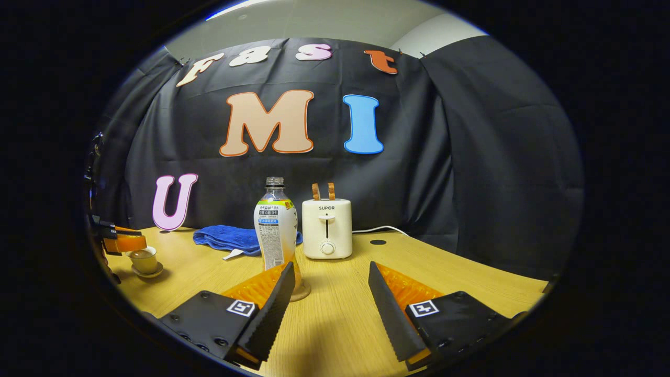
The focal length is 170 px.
**Question:** Which has more distance from the camera: the round coaster at (302, 290) or the white toaster at (327, 228)?
**Answer:** white toaster

**Question:** How far away does point (298, 124) sit from the point where this was shot? In inches, please. Digits only.
**Answer:** 24.8

**Question:** How far would I have to move to get from the white toaster at (327, 228) to the round coaster at (302, 290) in a straight line? In inches, please. Digits only.
**Answer:** 6.9

**Question:** Camera-to-point (304, 198) range? In inches, please. Digits only.
**Answer:** 25.8

**Question:** What's the depth of point (435, 151) in this frame? In inches, please. Digits only.
**Answer:** 22.8

**Question:** Point (440, 246): more than 9 inches from the lens or not? Reply YES or NO.
**Answer:** YES

**Question:** Depth to point (367, 109), please. In inches, please. Digits only.
**Answer:** 25.4

**Question:** Report the depth value at point (368, 176). In inches, please. Digits only.
**Answer:** 25.2

